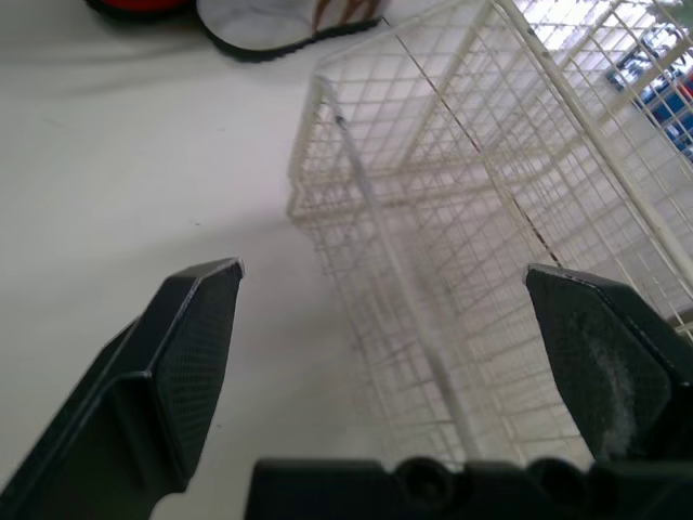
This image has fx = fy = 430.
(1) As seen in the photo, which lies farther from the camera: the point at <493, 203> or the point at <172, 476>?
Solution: The point at <493, 203>
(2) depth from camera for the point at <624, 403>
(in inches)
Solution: 2.6 in
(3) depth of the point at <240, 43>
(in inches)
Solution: 11.1 in
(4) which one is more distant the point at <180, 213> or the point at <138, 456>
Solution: The point at <180, 213>
